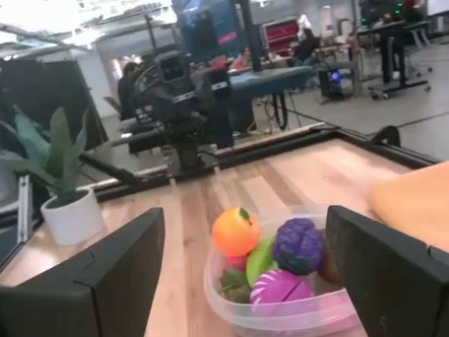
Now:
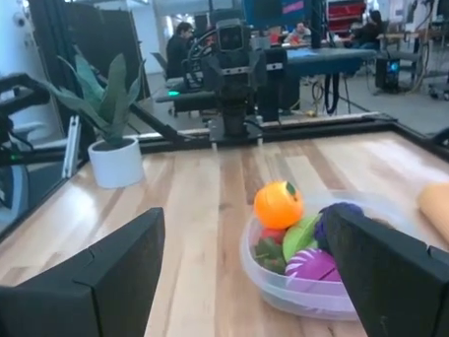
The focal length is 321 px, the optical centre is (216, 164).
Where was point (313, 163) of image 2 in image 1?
[269, 181]
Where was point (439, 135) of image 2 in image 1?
[377, 135]
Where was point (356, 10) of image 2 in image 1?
[292, 30]
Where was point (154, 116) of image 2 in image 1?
[108, 162]
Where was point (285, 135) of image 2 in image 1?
[239, 159]
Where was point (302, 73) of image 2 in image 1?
[250, 95]
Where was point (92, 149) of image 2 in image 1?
[44, 207]
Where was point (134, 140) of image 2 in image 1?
[88, 190]
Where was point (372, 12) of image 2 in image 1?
[305, 30]
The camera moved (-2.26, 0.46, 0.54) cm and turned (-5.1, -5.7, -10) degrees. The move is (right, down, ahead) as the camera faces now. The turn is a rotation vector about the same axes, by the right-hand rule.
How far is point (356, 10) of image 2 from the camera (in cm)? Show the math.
In image 1: (292, 30)
Lens distortion: small
Corrected for the turn = (292, 30) rotated by (5.1, 5.7, 10) degrees = (357, 10)
Parallax in x = 357 - 356 = 1 px, too small to triangulate
Estimated depth ≈ 449.0 cm
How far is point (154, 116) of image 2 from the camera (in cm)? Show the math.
In image 1: (108, 162)
Lens distortion: small
Corrected for the turn = (108, 162) rotated by (5.1, 5.7, 10) degrees = (146, 118)
Parallax in x = 146 - 154 = -8 px, too small to triangulate
Estimated depth ≈ 74.8 cm
